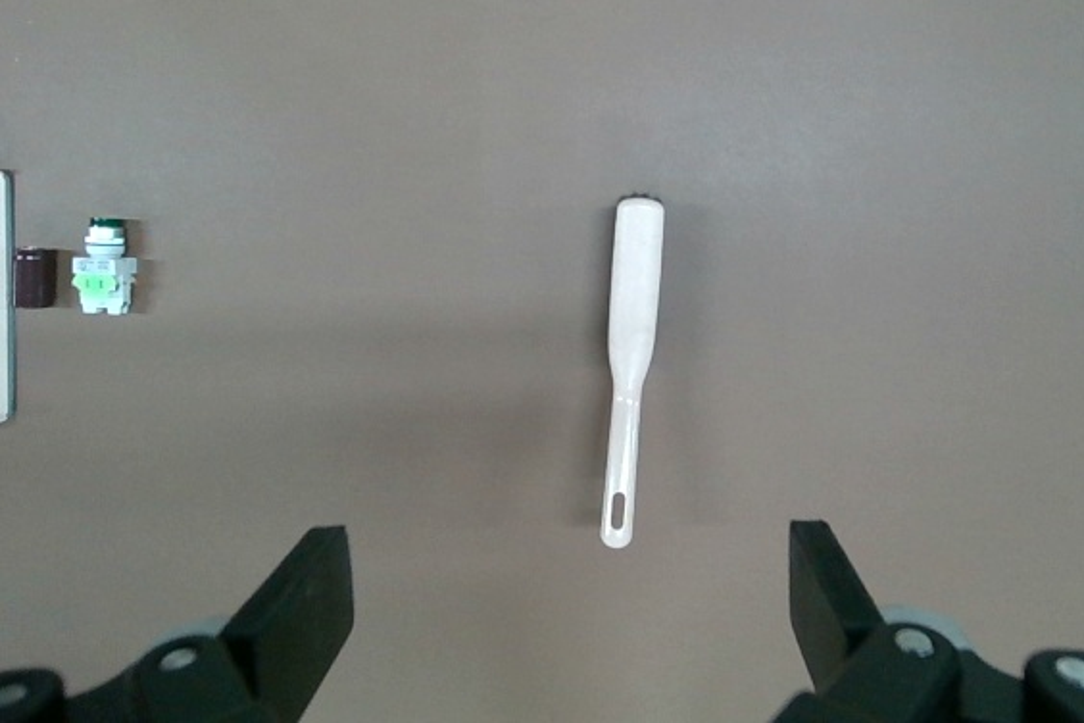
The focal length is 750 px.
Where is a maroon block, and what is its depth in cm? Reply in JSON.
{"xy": [33, 277], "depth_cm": 65.7}
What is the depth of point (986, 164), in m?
0.636
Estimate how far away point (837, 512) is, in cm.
66.2
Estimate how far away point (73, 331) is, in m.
0.665
